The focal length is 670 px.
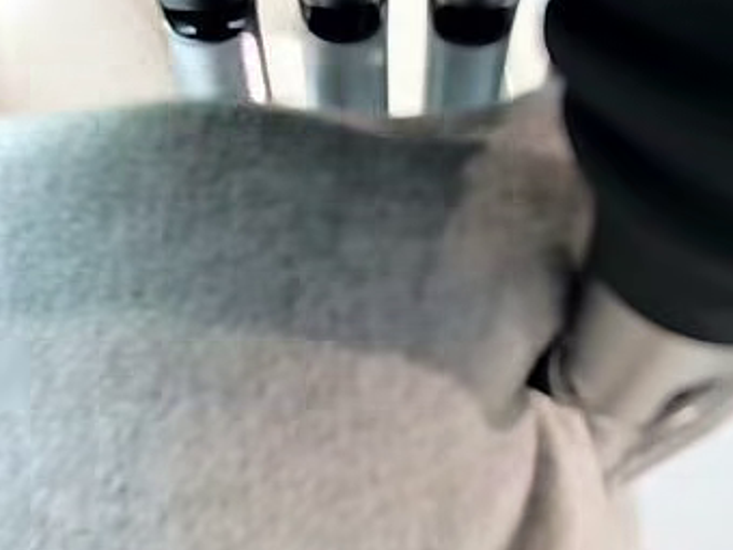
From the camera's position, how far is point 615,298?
84 mm

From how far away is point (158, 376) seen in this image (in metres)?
0.10

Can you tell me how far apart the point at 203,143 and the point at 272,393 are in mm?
37

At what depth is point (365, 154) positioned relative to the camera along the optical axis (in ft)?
0.33

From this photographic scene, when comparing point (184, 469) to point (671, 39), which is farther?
point (184, 469)

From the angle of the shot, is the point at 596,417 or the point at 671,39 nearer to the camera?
the point at 671,39

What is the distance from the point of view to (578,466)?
0.337 feet

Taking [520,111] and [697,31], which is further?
[520,111]

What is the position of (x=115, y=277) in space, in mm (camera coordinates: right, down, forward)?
(-34, 0, 98)

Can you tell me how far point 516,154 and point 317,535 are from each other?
0.199 ft

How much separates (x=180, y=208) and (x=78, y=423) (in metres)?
0.03

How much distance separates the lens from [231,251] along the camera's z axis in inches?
3.86

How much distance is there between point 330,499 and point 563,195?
0.05 m

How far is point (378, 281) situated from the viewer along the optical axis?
0.323 ft

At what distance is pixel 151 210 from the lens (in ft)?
0.32

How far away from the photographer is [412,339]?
0.323ft

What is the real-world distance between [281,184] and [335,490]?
1.72 inches

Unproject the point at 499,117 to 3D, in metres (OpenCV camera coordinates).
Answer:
(0.020, -0.024, 0.101)

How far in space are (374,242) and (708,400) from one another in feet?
0.18

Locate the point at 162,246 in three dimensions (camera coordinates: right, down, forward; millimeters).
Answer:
(-28, -4, 98)

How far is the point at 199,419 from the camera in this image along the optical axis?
9.5cm
